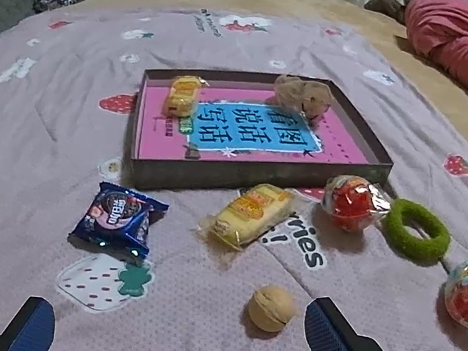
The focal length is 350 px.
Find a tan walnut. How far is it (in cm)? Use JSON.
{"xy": [271, 308], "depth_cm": 23.2}
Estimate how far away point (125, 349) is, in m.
0.22
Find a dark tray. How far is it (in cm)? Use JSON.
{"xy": [261, 176], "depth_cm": 36.1}
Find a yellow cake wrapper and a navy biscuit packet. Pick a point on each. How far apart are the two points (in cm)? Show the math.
Yellow cake wrapper: at (247, 214), depth ≈ 29.9 cm
Navy biscuit packet: at (117, 221), depth ≈ 28.9 cm
Offset across the image ≈ 11.2 cm
Depth offset = 29.9 − 28.9 = 1.0 cm
Straight-line distance = √(offset across the image² + depth offset²) = √(11.2² + 1.0²) = 11.2 cm
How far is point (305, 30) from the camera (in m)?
0.80
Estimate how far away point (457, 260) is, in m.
0.27
